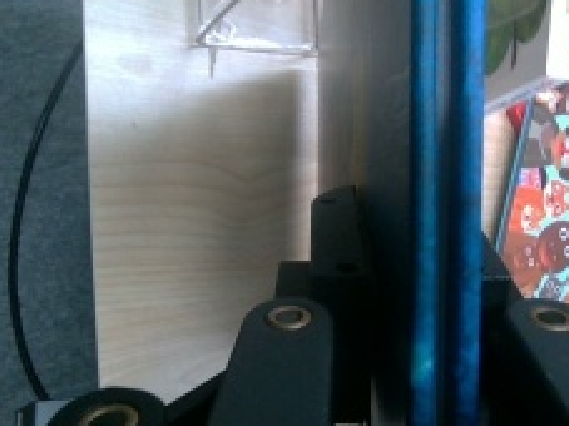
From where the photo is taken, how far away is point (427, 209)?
68mm

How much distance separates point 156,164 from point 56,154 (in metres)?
0.655

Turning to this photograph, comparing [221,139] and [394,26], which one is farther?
[221,139]

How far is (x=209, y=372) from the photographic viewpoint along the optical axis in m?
0.342

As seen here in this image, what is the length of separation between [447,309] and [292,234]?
29.3 centimetres

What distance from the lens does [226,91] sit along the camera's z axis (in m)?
0.343

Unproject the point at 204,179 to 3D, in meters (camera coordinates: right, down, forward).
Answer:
(-0.048, -0.020, 0.339)

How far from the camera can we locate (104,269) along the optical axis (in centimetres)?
31.9

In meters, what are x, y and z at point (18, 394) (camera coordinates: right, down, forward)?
(-0.425, 0.293, 0.903)

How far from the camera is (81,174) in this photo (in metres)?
0.925

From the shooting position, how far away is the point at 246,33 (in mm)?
347

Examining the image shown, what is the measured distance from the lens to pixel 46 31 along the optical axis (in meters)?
0.905

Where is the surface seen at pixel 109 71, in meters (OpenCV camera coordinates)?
(-0.098, -0.080, 0.318)

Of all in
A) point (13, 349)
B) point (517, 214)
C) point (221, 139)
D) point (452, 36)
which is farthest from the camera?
point (13, 349)

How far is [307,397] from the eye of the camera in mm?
60

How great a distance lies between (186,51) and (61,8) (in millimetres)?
690

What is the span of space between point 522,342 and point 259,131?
295mm

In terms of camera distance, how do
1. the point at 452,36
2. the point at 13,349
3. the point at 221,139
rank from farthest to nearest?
1. the point at 13,349
2. the point at 221,139
3. the point at 452,36

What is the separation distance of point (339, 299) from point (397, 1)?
45 mm

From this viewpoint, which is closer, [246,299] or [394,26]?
[394,26]

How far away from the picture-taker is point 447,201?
0.222 feet

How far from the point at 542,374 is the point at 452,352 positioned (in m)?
0.011

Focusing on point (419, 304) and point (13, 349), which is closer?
point (419, 304)
